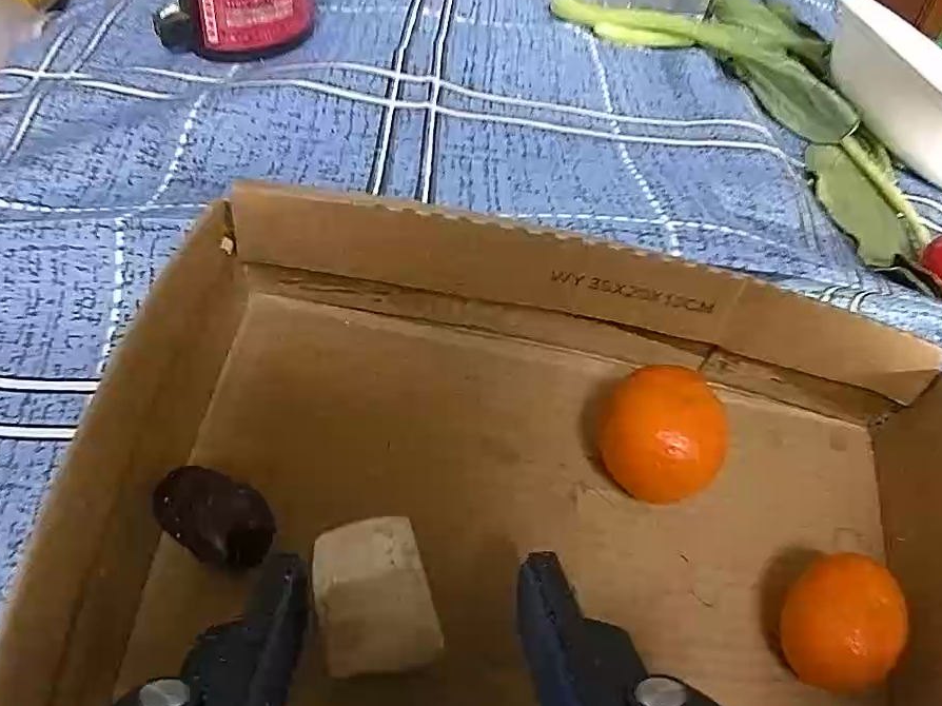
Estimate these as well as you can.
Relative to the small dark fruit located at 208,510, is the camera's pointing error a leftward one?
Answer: No.
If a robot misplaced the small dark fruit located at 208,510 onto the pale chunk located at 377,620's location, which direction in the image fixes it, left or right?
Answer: Left.
